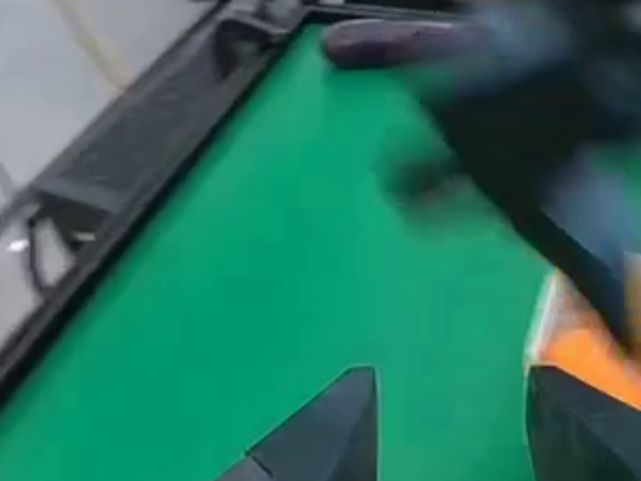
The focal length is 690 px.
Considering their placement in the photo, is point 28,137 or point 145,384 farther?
point 28,137

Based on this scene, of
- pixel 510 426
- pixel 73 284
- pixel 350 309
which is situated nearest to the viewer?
pixel 510 426

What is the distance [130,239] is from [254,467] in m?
0.51

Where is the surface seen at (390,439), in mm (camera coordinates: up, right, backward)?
(-119, 43, -405)

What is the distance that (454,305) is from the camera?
0.47 m

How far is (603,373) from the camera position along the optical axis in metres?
0.35

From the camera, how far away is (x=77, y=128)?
2.33 meters

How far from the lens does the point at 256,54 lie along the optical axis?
28.94 inches

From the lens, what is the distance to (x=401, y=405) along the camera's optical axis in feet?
1.38

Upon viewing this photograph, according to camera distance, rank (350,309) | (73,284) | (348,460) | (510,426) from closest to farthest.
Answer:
(348,460)
(510,426)
(350,309)
(73,284)

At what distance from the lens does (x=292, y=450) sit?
0.246 ft

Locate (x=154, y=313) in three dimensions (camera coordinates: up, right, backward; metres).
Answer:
(-0.053, -0.117, -0.505)

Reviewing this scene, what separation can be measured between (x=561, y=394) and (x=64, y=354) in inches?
17.79

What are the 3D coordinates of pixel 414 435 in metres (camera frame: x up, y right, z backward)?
(-0.117, 0.057, -0.405)

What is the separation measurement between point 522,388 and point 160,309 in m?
0.26

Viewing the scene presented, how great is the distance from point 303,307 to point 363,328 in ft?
0.15

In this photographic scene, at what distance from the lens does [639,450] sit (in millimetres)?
71

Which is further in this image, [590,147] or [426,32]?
[426,32]

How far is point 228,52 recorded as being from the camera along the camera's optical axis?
0.77m

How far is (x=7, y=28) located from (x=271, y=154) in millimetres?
2695

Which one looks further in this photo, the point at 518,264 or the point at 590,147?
the point at 518,264

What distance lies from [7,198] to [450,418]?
76.81 inches

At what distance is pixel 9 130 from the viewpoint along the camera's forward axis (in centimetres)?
236.4
